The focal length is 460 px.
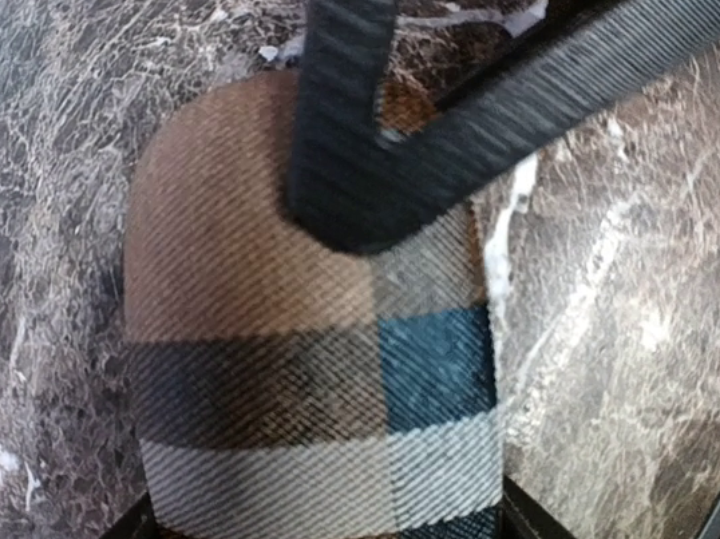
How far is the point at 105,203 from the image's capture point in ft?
0.39

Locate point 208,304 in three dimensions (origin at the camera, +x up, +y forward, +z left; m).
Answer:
(-0.005, 0.067, 0.023)

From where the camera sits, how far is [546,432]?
10.1 centimetres

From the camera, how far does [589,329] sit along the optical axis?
10.3cm

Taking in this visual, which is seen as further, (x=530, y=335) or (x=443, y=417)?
(x=530, y=335)

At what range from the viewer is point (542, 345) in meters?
0.10

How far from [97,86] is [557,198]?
5.61 inches

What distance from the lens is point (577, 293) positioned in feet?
0.34

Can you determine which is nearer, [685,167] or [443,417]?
[443,417]

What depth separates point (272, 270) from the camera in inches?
2.64

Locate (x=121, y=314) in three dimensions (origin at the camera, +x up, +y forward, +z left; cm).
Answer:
(-1.3, 11.3, 6.5)

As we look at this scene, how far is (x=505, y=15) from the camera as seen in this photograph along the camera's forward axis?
0.12 m

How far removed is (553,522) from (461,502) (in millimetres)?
20

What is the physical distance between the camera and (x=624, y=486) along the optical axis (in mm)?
97

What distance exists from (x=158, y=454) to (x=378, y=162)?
59 mm

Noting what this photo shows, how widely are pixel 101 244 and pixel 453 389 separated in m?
0.10

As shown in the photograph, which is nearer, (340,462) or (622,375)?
(340,462)

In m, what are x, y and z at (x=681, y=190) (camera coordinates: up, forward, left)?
(0.021, 0.105, -0.090)

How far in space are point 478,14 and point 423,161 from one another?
0.08m

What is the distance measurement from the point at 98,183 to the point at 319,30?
0.318 feet

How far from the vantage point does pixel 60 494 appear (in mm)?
108
